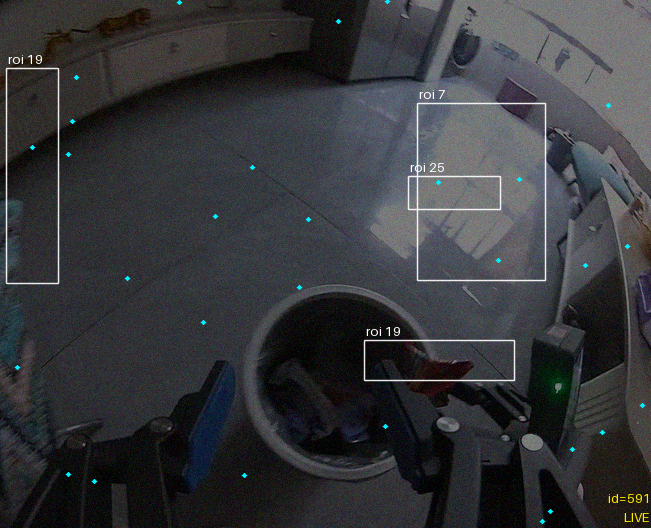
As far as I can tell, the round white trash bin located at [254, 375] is 0.31 meters from the camera.
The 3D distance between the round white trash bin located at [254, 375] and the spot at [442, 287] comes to 0.63 meters.
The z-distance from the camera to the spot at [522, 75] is 2.34 meters.
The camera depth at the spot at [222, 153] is 0.94 meters.
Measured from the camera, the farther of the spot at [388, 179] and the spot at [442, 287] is the spot at [388, 179].
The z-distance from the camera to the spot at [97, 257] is 0.62 meters.
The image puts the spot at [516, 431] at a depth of 0.14 meters.
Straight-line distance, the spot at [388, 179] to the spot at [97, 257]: 0.95 meters.
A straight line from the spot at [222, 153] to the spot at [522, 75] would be 3.41 meters long.
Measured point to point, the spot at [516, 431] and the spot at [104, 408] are 0.65 meters apart.
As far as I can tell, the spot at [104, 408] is 0.43 meters from the camera.
